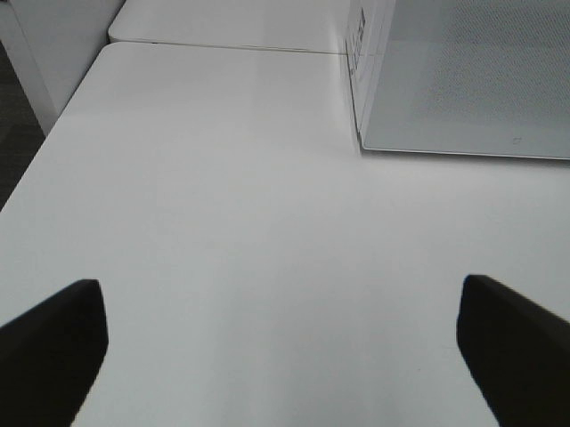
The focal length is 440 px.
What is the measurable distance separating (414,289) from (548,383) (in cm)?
33.3

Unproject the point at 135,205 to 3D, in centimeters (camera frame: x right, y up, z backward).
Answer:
(-15.7, -1.2, -47.0)

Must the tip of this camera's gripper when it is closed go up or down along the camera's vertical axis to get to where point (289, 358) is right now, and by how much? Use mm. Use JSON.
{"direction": "down", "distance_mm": 103}

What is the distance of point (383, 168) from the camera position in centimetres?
51.4

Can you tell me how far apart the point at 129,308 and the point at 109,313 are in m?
0.016

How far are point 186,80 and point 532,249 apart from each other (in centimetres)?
48.1

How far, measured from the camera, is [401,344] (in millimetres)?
372

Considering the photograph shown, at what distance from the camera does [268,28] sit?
2.401ft

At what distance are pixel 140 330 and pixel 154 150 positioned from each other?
0.755 ft

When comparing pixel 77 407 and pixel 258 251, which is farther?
pixel 258 251

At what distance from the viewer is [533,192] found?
0.490 meters

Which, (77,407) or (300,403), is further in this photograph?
(300,403)

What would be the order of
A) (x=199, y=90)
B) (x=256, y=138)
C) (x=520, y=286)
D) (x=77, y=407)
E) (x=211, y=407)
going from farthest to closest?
1. (x=199, y=90)
2. (x=256, y=138)
3. (x=520, y=286)
4. (x=211, y=407)
5. (x=77, y=407)

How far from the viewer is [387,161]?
1.713 feet

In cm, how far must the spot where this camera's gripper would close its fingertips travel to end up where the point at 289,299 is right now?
28.4

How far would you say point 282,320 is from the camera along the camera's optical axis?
1.258ft

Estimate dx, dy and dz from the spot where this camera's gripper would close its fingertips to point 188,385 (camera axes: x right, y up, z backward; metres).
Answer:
(-0.074, -0.117, -0.224)

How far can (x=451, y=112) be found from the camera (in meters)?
0.479

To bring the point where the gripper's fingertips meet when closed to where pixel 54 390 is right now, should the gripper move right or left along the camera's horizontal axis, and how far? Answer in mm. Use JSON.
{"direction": "left", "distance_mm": 49}

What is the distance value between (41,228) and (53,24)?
10.36 inches

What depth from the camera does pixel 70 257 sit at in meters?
0.422

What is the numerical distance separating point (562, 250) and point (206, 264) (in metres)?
0.350

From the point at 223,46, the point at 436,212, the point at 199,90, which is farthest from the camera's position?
the point at 223,46

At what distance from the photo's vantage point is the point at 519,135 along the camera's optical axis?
1.634 feet

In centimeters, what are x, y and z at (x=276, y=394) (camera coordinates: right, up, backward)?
(-0.5, -15.5, -34.2)

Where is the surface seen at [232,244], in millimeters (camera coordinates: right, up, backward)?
(-51, -50, -438)

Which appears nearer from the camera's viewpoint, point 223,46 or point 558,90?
point 558,90
